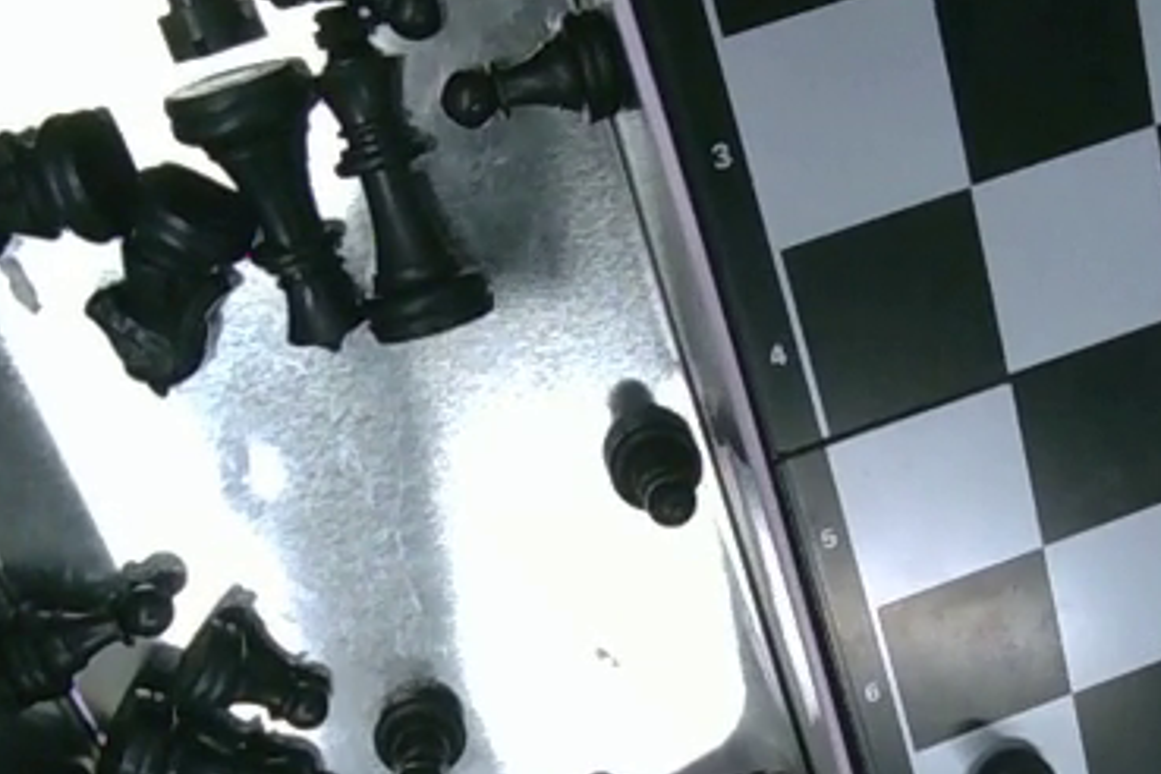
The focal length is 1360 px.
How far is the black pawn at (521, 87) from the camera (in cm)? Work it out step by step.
Actual span ~ 2.6 cm
Opposite edges: (447, 112), (623, 53)
Span in pixels = sqrt((623 - 447)**2 + (112 - 53)**2) = 186 px
Depth = focal length * actual span / span in pixels = 1360 * 2.6 / 186 = 19.0 cm
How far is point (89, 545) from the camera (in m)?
0.212
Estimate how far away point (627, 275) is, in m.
0.214
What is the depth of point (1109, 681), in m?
0.252
